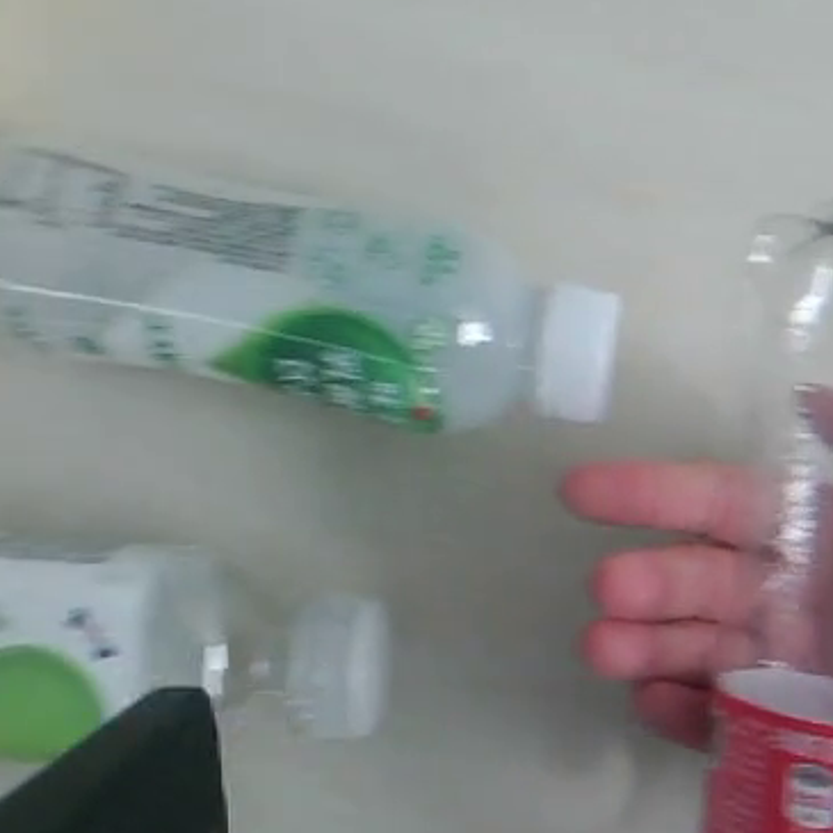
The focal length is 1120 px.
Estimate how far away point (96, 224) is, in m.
0.296
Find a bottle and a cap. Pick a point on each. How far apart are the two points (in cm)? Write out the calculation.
Bottle: pixel (405, 322), depth: about 29.2 cm
Cap: pixel (583, 316), depth: about 31.6 cm
Offset in the image plane: about 4.7 cm
Depth offset = 31.6 - 29.2 = 2.4 cm
Straight-line distance = sqrt(offset in the image plane^2 + depth offset^2) = sqrt(4.7^2 + 2.4^2) = 5.3 cm
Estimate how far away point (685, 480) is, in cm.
27.6
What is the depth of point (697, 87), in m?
0.363
